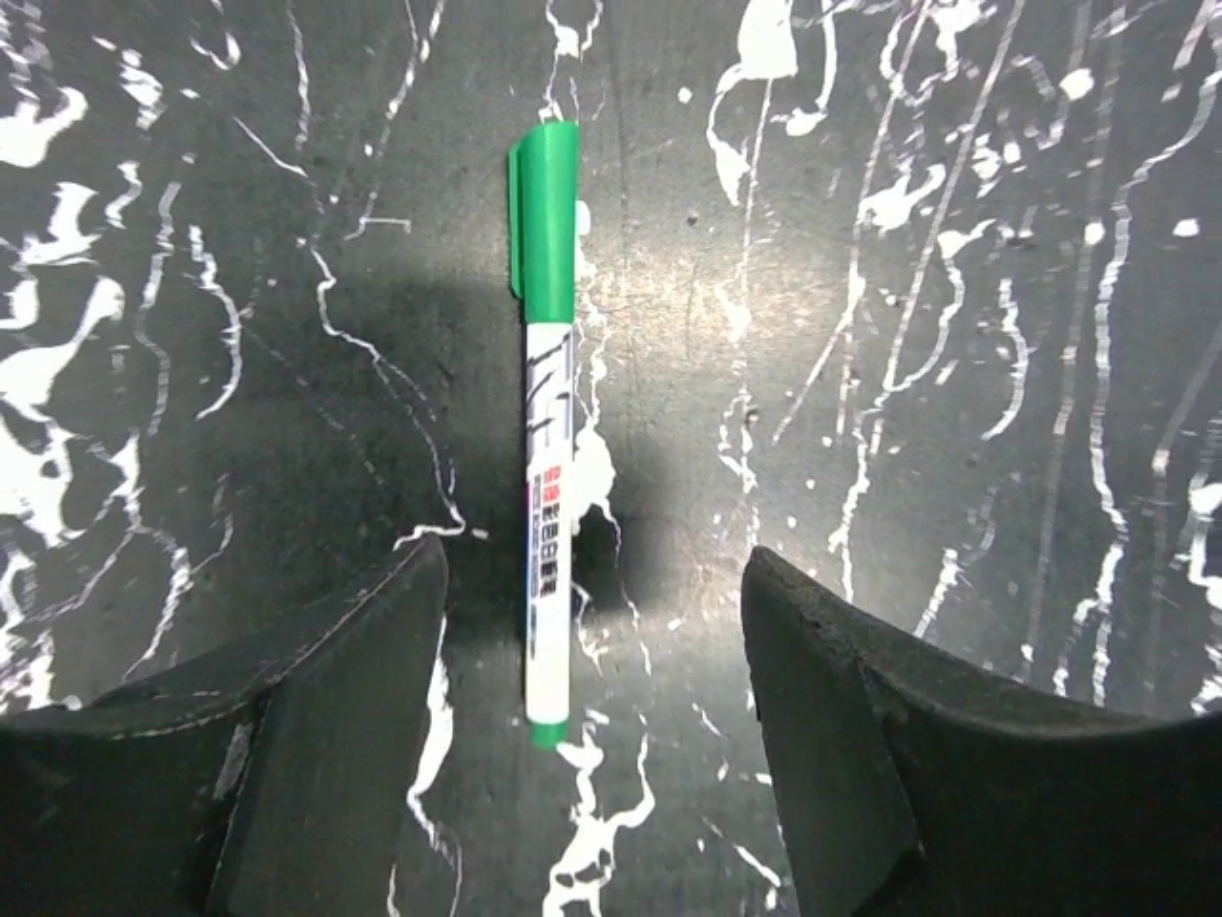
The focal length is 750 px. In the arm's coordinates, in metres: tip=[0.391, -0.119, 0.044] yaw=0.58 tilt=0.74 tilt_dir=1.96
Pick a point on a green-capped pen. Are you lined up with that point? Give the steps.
Green-capped pen: pixel (548, 501)
Going straight down, the gripper lands at: (574, 532)
Gap right in the picture ≈ -0.005 m
Gap up in the picture ≈ 0.008 m
Picture right, in the arm's axes = (cos(yaw), sin(yaw)) = (cos(0.58), sin(0.58)) = (0.836, 0.548)
Picture up, in the arm's axes = (-sin(yaw), cos(yaw)) = (-0.548, 0.836)
Move = gap right × picture right + gap up × picture up = -0.005 × (0.836, 0.548) + 0.008 × (-0.548, 0.836) = (-0.009, 0.004) m
Target = tip + move = (0.391, -0.119) + (-0.009, 0.004) = (0.382, -0.115) m
Length of the move = √((-0.009)² + 0.004²) = 0.010 m
Lined up (within 0.02 m)? 0.010 < 0.02, so yes
